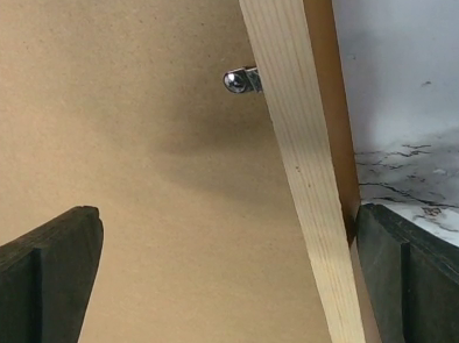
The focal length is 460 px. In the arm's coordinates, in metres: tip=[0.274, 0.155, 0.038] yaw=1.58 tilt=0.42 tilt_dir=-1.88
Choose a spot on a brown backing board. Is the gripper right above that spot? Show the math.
Brown backing board: pixel (58, 30)
Where the gripper would land: (253, 170)
Error right in the image ~ -0.071 m
Error up in the image ~ 0.043 m
Image right, in the arm's axes = (cos(yaw), sin(yaw)) = (cos(1.58), sin(1.58)) = (-0.009, 1.000)
Image up, in the arm's axes = (-sin(yaw), cos(yaw)) = (-1.000, -0.009)
Move = error right * image right + error up * image up = -0.071 * (-0.009, 1.000) + 0.043 * (-1.000, -0.009) = (-0.042, -0.071) m
New position = tip + move = (0.274, 0.155) + (-0.042, -0.071) = (0.232, 0.084) m
Distance to move = sqrt((-0.042)**2 + (-0.071)**2) = 0.082 m
Lined up (within 0.02 m)? 0.082 >= 0.02, so no
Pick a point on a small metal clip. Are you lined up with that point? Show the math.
Small metal clip: pixel (239, 81)
Where the gripper would land: (253, 170)
Error right in the image ~ -0.004 m
Error up in the image ~ 0.038 m
Image right, in the arm's axes = (cos(yaw), sin(yaw)) = (cos(1.58), sin(1.58)) = (-0.009, 1.000)
Image up, in the arm's axes = (-sin(yaw), cos(yaw)) = (-1.000, -0.009)
Move = error right * image right + error up * image up = -0.004 * (-0.009, 1.000) + 0.038 * (-1.000, -0.009) = (-0.038, -0.004) m
New position = tip + move = (0.274, 0.155) + (-0.038, -0.004) = (0.236, 0.151) m
Distance to move = sqrt((-0.038)**2 + (-0.004)**2) = 0.038 m
Lined up (within 0.02 m)? 0.038 >= 0.02, so no
